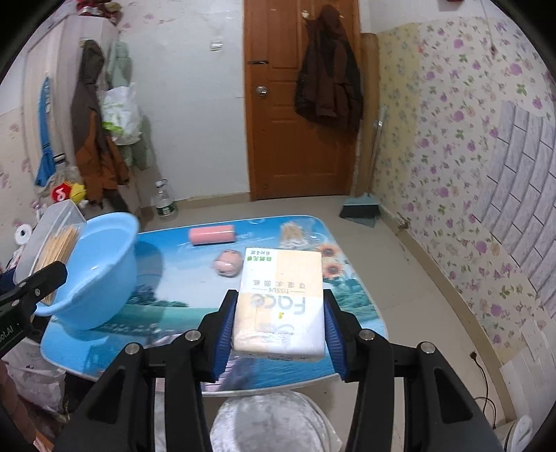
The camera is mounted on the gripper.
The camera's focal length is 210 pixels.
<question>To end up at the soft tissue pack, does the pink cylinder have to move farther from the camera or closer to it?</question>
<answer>closer</answer>
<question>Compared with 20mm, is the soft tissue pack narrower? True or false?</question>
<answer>false</answer>
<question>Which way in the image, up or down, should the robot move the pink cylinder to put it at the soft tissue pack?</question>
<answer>down</answer>
